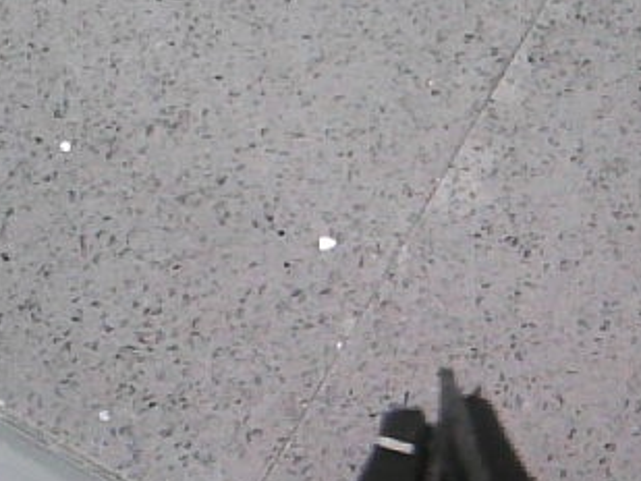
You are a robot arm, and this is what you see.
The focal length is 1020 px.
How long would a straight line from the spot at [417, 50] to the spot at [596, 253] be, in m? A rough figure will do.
approx. 0.09 m
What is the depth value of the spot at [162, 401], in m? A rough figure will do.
approx. 0.30 m
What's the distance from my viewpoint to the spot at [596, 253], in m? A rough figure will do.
approx. 0.31 m
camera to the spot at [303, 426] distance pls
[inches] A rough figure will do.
approx. 11 in
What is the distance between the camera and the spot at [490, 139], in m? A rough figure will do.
approx. 0.32 m
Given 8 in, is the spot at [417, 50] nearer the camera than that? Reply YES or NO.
NO
